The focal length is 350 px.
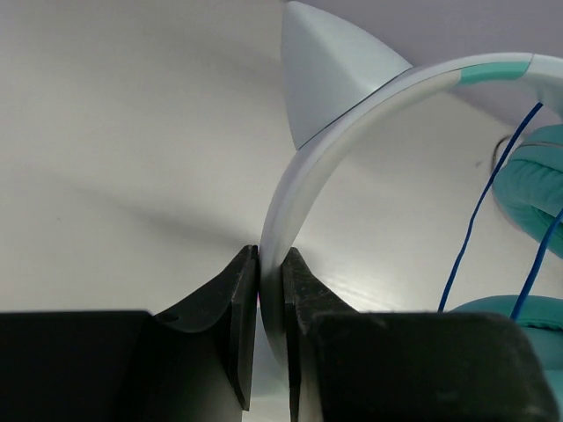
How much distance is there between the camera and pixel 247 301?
10.3 cm

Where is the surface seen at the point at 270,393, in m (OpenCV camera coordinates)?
(-0.012, 0.155, 0.299)

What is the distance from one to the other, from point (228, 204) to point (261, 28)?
21.6 cm

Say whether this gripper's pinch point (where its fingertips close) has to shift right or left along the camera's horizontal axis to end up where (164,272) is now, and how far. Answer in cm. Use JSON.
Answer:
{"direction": "left", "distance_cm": 9.9}

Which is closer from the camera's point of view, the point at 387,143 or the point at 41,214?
the point at 41,214

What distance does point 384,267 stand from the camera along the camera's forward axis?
35.8cm

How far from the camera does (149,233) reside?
306 mm

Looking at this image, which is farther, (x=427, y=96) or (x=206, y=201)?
(x=206, y=201)

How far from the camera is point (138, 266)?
29.7 centimetres

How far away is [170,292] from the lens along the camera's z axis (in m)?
0.30

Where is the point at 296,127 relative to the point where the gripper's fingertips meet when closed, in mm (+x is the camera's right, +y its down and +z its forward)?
(11, -49, -20)

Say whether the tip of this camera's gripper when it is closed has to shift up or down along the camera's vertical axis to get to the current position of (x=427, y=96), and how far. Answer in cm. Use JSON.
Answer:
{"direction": "up", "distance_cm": 5.5}

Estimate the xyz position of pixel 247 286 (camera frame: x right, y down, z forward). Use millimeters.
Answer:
(-11, 21, 104)

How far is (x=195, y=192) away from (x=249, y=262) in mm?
221

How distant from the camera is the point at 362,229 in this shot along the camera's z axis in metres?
0.36

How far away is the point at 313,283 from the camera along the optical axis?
0.330 ft

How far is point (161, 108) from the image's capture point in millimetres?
338

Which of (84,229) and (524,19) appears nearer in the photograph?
(84,229)

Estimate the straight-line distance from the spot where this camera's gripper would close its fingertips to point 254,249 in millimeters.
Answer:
10

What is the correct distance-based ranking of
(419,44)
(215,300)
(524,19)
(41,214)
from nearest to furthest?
(215,300)
(41,214)
(524,19)
(419,44)

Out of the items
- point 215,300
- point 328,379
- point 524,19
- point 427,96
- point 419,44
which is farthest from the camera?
point 419,44

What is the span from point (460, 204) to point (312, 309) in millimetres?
383

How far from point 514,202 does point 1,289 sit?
0.35m

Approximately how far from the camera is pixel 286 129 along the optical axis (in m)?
0.37

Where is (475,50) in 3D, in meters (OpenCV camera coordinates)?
(0.225, -0.195, 0.401)

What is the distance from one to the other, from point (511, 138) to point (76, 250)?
20.51 inches

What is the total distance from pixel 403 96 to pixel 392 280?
0.28m
